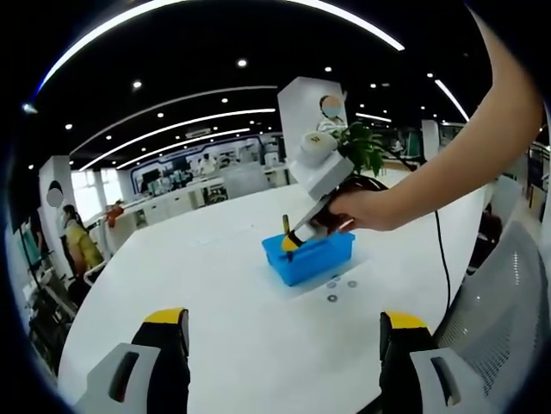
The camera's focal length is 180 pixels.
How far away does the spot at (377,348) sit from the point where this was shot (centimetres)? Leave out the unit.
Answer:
17.4
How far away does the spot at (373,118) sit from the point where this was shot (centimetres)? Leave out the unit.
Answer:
407.7
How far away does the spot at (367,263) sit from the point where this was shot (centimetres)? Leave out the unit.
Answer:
34.7
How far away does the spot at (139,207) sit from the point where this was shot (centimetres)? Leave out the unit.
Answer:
210.8
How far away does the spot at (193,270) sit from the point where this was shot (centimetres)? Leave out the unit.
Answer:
41.2
